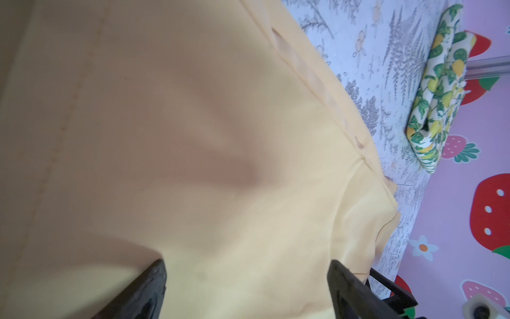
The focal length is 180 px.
The lemon-print skirt seen at 436,91, left or right of the fingertips, and how much (inches)? Roughly is fine. Format: JSON Use signs: + is right.
Answer: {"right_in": 11}
If the jaws kept going straight ahead, would they pass within 1 in of the tan cloth seen at 193,138? Format: JSON
Answer: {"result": false}
How far does the arm still need to advance before the fingertips are even with the lemon-print skirt seen at 436,91 (inches)? Roughly is fine. Format: JSON
Answer: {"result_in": 9}
wrist view, fingers at the lemon-print skirt seen at 436,91, up or down? Format: JSON
Answer: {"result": "up"}
